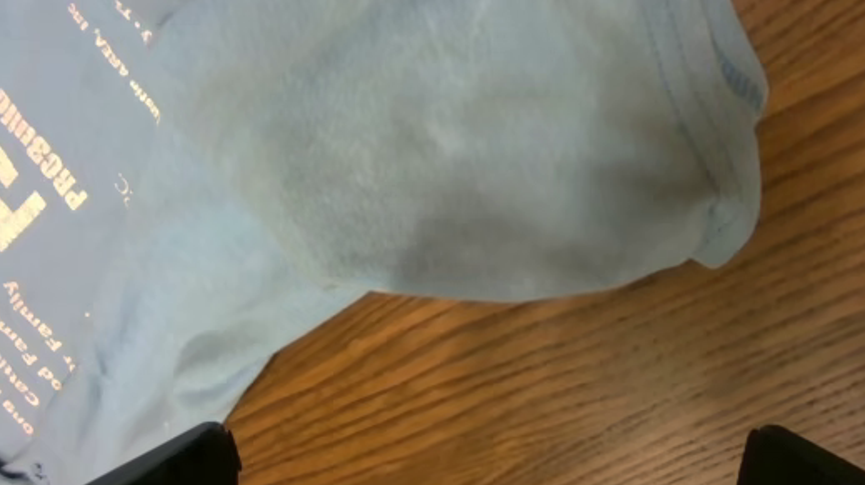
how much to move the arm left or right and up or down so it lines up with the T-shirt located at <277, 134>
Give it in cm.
left 7.8 and up 2.9

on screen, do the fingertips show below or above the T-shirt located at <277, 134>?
below

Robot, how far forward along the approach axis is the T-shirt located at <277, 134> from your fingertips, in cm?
12.5

